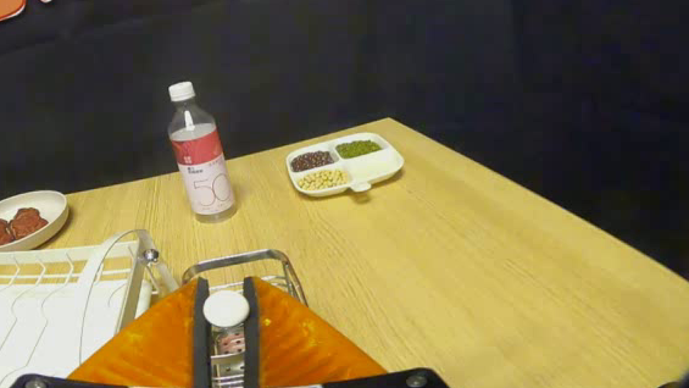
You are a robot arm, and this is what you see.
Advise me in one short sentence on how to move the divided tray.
Keep it level and move it slowly so its contents don't spill or mix.
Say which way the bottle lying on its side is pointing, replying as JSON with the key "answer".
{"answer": "The bottle is not lying on its side; it is standing upright on the table."}
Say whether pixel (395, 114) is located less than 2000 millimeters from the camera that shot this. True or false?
True.
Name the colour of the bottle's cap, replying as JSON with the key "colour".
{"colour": "white"}
